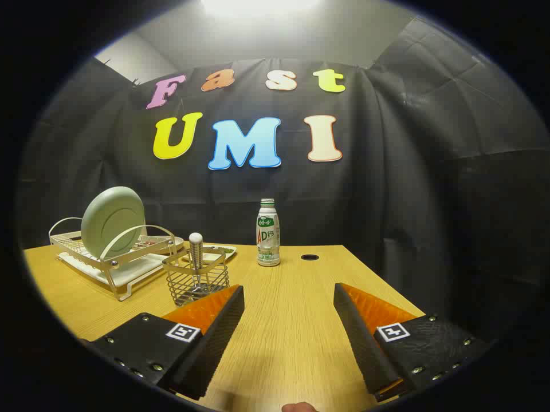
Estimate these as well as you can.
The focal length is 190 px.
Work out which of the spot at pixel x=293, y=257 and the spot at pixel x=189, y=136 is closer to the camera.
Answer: The spot at pixel x=293, y=257
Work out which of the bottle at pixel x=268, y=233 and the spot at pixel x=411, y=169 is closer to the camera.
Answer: The bottle at pixel x=268, y=233
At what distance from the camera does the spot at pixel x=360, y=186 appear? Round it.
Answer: Around 81 cm
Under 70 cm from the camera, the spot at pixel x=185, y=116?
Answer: No
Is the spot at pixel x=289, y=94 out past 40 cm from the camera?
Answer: Yes
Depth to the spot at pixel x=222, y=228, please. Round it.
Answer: Around 83 cm
